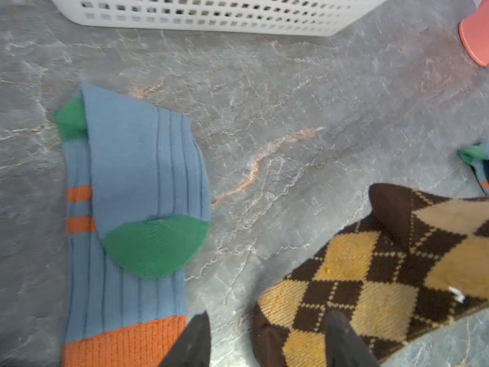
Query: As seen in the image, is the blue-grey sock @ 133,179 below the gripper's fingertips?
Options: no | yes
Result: no
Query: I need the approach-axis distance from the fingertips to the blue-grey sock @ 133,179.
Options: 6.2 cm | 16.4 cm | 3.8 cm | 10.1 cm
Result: 10.1 cm
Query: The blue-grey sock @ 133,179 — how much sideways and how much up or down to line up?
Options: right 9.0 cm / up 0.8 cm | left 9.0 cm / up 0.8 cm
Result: left 9.0 cm / up 0.8 cm
